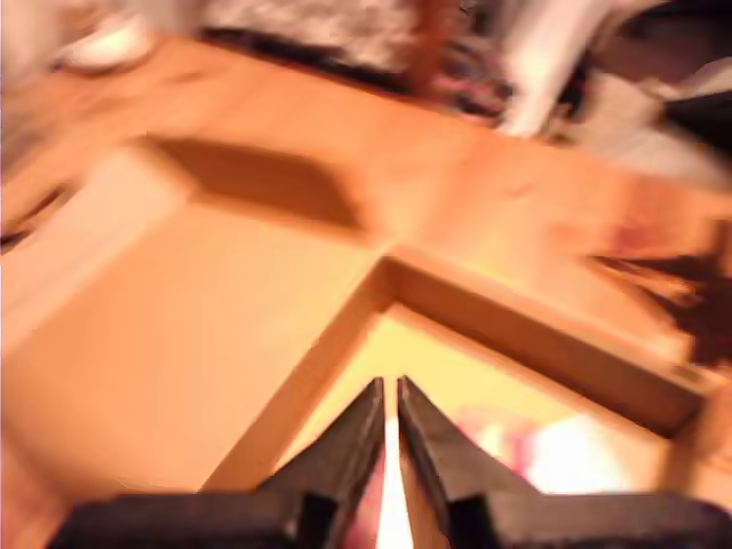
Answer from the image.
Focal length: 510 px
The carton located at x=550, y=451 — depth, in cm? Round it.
31 cm
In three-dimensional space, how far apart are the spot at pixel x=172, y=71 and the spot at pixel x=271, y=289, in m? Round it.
0.35 m
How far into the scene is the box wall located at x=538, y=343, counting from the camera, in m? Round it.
0.32 m
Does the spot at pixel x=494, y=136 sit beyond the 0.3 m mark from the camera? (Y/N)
Y
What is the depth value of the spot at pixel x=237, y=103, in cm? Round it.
52 cm
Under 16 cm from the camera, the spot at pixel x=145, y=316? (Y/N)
N
